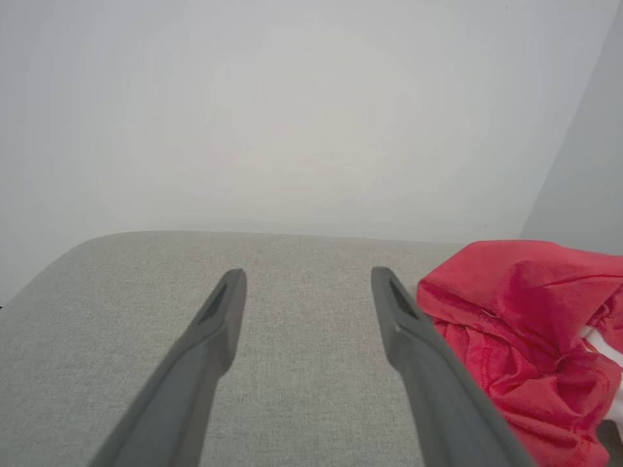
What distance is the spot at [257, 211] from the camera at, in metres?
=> around 0.684 metres
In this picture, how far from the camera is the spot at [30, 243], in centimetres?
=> around 69.2 centimetres
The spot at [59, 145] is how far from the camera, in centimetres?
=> around 59.1 centimetres
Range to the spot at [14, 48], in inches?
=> around 19.7 inches
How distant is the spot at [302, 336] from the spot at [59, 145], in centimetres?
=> around 61.9 centimetres
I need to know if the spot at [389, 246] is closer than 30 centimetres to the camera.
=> no
